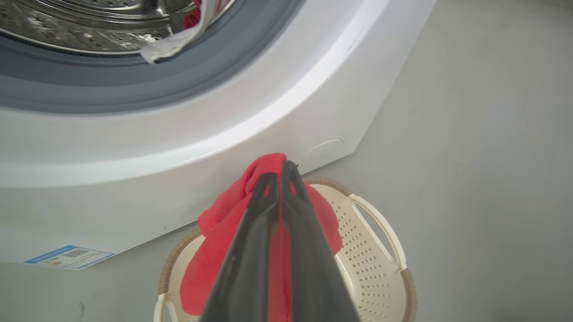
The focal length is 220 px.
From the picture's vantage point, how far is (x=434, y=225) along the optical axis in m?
0.464

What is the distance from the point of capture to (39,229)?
10.81 inches

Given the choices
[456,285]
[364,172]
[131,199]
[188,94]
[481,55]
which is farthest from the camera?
[481,55]

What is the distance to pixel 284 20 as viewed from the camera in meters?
0.212

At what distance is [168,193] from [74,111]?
6.51 inches

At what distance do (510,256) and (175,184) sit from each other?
641 mm

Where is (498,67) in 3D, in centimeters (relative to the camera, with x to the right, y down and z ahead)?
(74.2, -30.4, 74.0)

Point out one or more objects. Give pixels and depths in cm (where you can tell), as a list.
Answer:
- cream basket (380, 232): 34.3 cm
- red garment (215, 250)
- white washing machine (268, 112): 29.7 cm

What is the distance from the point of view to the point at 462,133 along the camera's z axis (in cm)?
59.4

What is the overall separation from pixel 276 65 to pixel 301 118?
87mm

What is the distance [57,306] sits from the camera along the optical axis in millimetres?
404

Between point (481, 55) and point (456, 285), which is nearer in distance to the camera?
point (456, 285)

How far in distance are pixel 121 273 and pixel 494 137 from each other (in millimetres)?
954

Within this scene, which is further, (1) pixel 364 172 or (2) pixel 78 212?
(1) pixel 364 172

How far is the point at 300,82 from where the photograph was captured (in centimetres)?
27.8

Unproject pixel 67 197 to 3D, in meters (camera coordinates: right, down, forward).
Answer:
(-0.255, 0.051, 0.251)

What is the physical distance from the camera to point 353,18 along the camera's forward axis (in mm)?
235

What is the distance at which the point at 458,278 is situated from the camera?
1.337 ft
